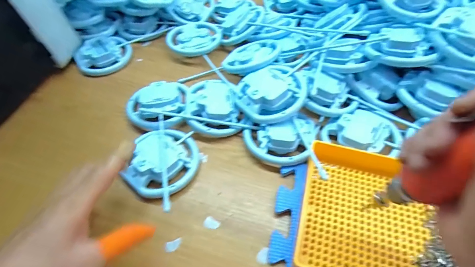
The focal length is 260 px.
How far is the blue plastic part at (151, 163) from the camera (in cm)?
33.8
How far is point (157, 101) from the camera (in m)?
0.391
